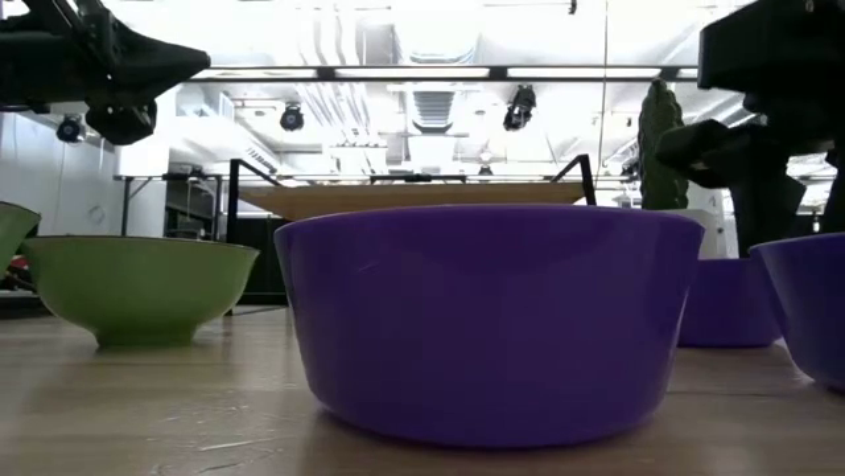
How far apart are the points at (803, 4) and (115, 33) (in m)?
0.462
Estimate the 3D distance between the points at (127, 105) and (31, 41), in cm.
7.7
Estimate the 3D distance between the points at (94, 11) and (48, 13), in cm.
12.8
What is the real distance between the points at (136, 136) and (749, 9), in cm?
49.7
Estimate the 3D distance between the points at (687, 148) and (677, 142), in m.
0.010
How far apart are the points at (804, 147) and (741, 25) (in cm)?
8.6
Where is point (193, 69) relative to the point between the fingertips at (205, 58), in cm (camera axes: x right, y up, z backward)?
-0.9, -1.1, 0.4
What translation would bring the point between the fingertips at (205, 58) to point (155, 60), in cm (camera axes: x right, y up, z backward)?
-2.9, -1.3, 2.8
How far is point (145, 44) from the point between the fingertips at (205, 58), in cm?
4.7
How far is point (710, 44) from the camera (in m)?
0.229
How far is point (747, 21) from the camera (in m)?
0.210
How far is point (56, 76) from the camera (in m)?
0.348
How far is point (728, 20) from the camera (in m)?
0.220
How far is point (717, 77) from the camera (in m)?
0.226
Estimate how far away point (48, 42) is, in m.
0.343
